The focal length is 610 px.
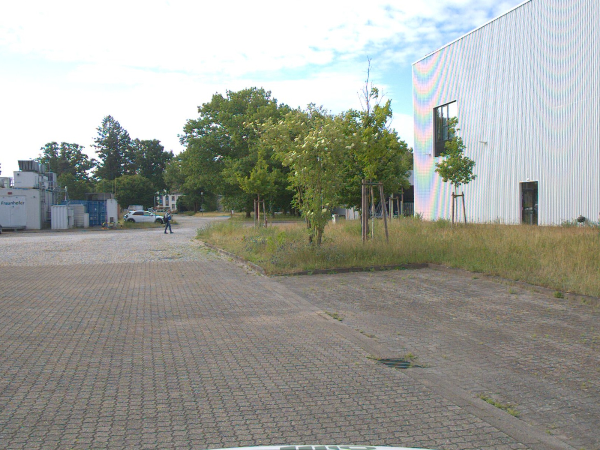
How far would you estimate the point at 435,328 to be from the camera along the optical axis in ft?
27.5

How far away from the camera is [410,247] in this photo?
54.9 feet

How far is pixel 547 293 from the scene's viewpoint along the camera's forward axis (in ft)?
35.8

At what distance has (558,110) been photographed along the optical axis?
123 feet

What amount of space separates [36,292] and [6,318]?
302cm

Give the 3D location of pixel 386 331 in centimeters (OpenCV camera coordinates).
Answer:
(120, 140, 839)

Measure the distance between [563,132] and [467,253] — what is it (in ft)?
84.5

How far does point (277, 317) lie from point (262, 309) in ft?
2.52

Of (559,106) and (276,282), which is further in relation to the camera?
(559,106)

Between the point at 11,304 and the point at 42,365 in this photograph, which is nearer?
the point at 42,365

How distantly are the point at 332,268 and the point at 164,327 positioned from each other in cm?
670

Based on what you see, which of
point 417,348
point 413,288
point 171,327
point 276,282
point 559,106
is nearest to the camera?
point 417,348

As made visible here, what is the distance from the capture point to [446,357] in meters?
6.94

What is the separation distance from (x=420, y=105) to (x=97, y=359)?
172 ft

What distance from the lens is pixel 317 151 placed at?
49.3 feet

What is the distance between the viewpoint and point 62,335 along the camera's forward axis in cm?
810

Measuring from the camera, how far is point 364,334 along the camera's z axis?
8.16 meters

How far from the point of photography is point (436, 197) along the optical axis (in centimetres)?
5357

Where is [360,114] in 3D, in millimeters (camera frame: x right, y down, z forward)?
(1794, -3101, 17829)

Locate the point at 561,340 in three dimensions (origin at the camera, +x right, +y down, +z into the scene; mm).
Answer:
(3183, 1344, 7409)

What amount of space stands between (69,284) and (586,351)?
10787mm

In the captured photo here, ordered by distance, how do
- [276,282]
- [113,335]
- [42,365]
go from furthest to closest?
1. [276,282]
2. [113,335]
3. [42,365]

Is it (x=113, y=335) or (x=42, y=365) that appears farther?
(x=113, y=335)
